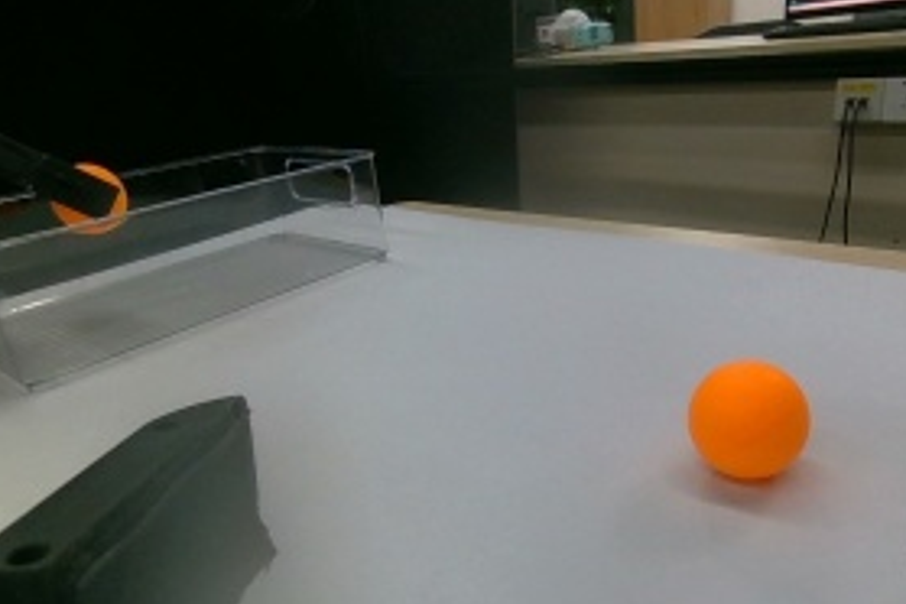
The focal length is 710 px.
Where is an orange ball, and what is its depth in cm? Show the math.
Location: (748, 404)
Opposite edges: (690, 420), (810, 420)
Apparent size = 810 - 690 = 120 px
True size: about 3.7 cm
Distance = focal length * true size / apparent size = 710 * 3.7 / 120 = 21.9 cm
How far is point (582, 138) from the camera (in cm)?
178.6
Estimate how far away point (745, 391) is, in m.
0.225
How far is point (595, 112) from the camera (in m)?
1.736
